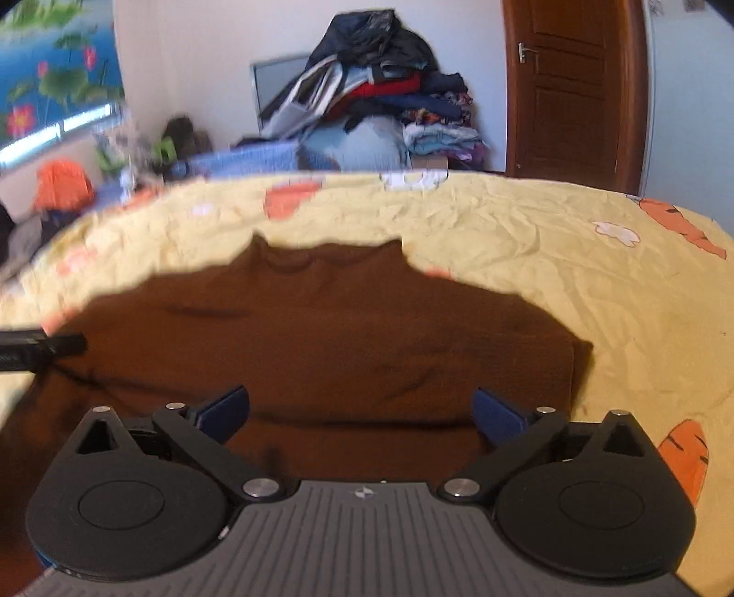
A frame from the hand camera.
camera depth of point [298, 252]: 12.4in
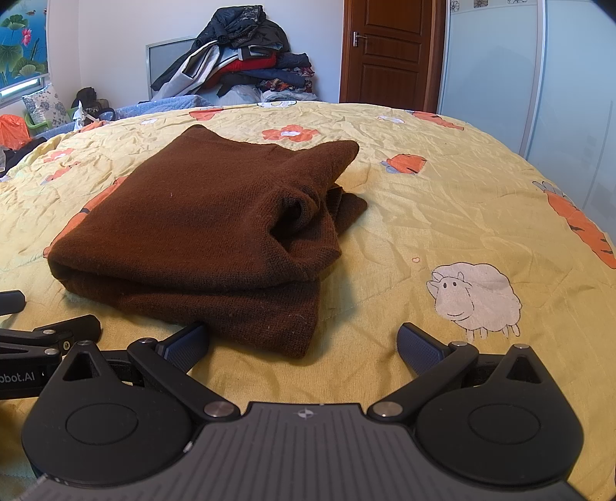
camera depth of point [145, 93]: 82.2in
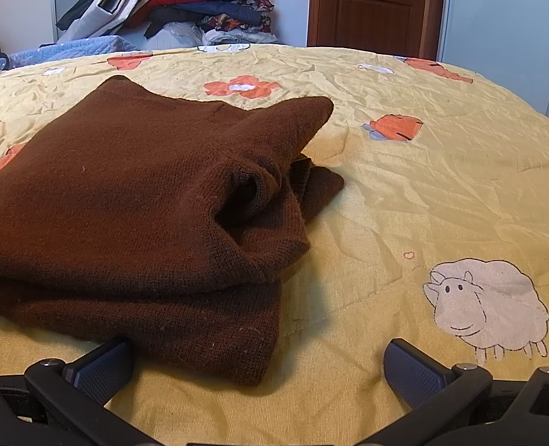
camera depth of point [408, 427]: 2.4in
